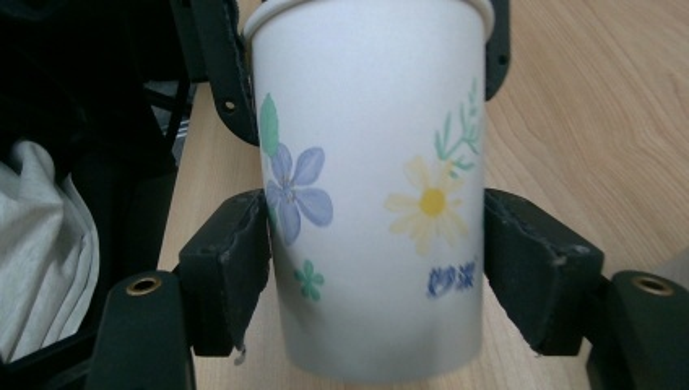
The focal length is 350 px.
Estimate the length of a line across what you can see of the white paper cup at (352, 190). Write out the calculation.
Physical size: about 4.6 cm
Endpoints: (267, 190), (481, 190)
Apparent size = 481 - 267 = 214 px
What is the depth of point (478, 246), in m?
0.078
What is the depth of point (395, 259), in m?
0.066
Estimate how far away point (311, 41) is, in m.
0.065
